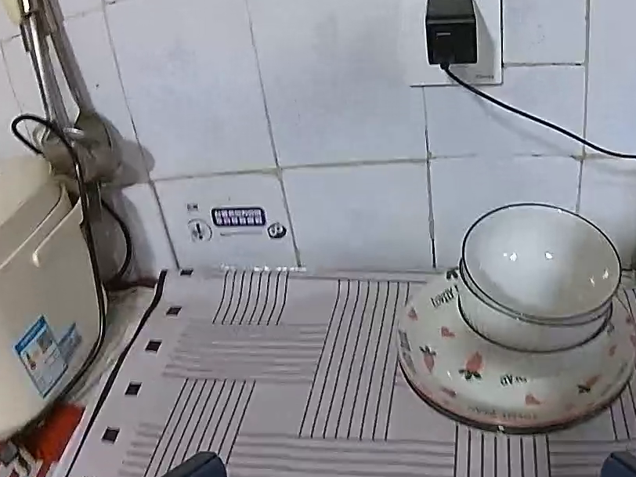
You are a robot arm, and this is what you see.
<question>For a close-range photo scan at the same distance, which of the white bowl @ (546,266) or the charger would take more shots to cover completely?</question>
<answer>the white bowl</answer>
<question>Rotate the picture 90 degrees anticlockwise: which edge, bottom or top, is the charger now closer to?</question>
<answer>top</answer>
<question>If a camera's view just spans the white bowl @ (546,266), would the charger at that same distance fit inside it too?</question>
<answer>yes</answer>
